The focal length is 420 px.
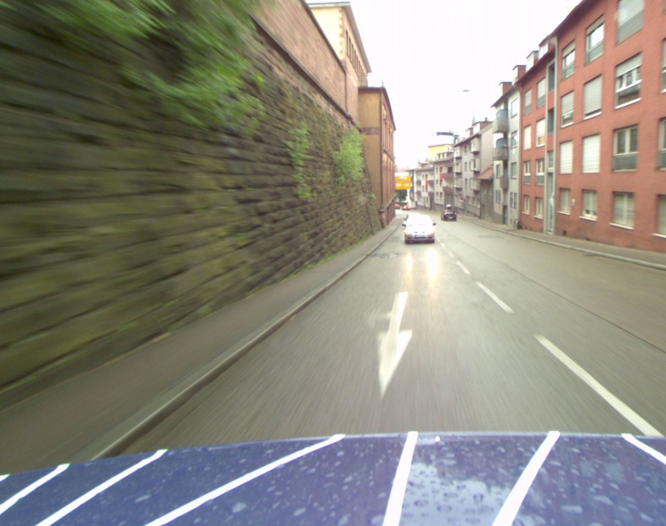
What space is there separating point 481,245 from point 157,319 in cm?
1885

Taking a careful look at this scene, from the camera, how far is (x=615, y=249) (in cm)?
1634

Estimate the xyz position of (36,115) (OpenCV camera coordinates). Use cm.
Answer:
(-277, -145, 455)

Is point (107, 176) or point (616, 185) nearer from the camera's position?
point (107, 176)

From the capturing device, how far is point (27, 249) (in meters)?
4.29

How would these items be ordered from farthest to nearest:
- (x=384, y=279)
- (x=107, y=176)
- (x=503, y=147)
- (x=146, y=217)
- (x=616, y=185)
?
(x=503, y=147)
(x=616, y=185)
(x=384, y=279)
(x=146, y=217)
(x=107, y=176)

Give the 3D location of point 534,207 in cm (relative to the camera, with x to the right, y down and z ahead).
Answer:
(1524, -411, 2894)

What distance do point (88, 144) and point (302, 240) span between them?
7591 millimetres

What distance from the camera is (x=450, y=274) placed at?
12.0 metres

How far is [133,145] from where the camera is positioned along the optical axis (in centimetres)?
591

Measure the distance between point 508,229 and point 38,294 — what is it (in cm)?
3629

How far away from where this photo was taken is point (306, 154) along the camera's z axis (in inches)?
584

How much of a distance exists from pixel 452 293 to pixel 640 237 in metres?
10.7

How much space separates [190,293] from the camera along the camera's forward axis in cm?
660

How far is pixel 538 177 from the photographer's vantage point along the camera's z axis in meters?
27.8

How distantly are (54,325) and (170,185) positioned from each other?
2750 millimetres

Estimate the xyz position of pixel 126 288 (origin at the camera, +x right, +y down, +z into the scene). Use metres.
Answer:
(-2.27, 0.25, 5.41)

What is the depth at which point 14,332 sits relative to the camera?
13.5ft

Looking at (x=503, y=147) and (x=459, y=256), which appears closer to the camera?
(x=459, y=256)

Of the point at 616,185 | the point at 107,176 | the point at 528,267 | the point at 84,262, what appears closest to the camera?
the point at 84,262

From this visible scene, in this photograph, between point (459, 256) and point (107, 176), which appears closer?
point (107, 176)

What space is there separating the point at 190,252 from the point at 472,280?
7088 millimetres

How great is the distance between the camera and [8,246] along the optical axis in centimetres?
412
